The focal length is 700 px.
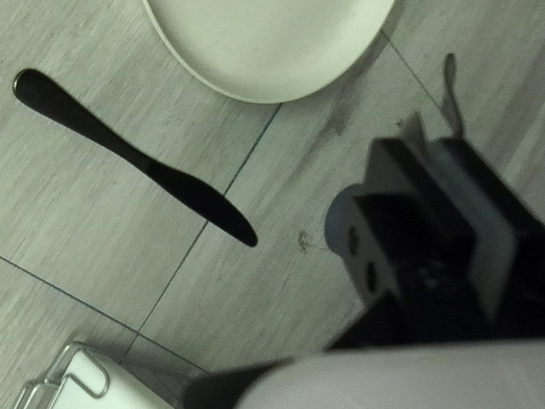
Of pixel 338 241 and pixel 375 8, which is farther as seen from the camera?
pixel 338 241

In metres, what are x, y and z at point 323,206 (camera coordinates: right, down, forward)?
(0.040, 0.001, 0.604)

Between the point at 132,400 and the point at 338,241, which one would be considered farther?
the point at 338,241

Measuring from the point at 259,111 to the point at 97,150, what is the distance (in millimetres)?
137

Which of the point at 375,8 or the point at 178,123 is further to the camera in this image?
the point at 375,8

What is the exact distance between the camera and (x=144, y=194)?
475mm

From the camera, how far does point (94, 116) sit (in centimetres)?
43.1

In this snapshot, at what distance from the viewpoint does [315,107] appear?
56.6 centimetres

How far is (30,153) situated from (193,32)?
137 mm

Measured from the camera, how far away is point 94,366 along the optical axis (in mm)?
441

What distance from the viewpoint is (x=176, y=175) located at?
1.604 ft

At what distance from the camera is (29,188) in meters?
0.413

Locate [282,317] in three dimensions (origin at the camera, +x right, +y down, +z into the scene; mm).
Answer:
(7, 95, 607)

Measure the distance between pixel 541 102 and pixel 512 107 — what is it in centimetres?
5.1

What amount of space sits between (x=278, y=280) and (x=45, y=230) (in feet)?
0.730

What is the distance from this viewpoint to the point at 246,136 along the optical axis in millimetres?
524

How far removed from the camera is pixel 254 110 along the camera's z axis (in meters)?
0.523
